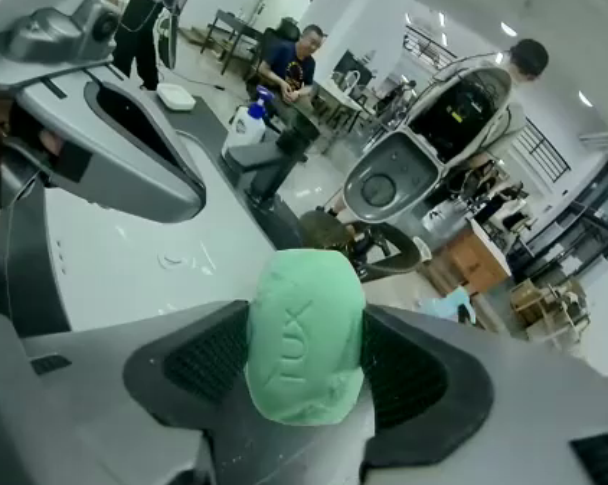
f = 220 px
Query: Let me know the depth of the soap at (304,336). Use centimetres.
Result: 8.6 cm.
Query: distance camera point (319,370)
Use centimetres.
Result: Close to 8.5 cm.
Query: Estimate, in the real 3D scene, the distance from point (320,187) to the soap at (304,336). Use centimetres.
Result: It's about 218.7 cm.
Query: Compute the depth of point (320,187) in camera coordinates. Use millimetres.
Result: 2183 mm from the camera.
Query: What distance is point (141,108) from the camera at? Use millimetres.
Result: It's about 94 mm away.
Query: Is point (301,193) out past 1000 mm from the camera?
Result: yes
